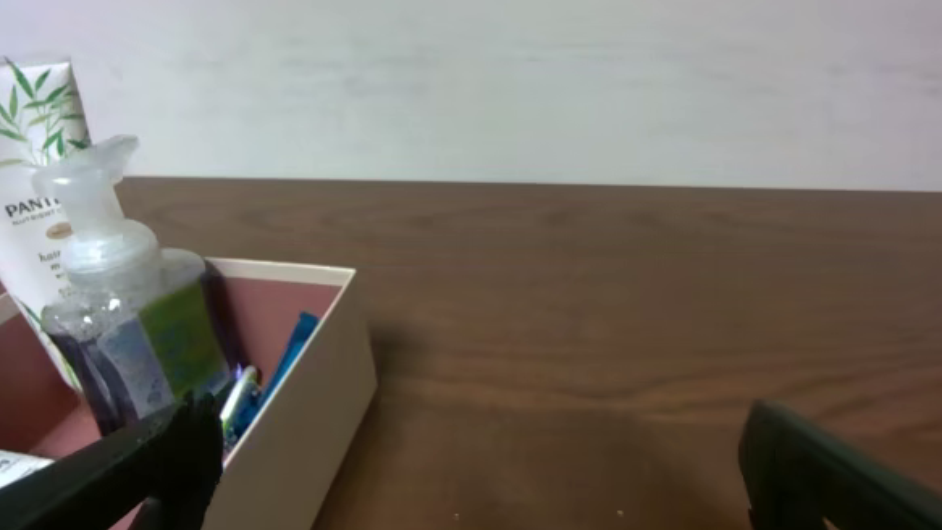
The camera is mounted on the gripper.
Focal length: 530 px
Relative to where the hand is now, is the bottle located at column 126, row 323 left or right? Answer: Left
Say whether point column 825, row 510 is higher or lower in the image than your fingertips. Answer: Lower
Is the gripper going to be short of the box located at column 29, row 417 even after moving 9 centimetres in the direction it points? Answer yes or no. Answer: Yes
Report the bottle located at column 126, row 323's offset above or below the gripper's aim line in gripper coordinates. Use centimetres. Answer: Down 7.0 centimetres
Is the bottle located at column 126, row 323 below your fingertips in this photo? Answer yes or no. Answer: No
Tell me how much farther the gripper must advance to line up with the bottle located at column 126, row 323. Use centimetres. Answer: 14.3 centimetres
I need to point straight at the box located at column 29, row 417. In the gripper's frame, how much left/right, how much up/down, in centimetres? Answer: Left 26.2 centimetres; down 14.4 centimetres
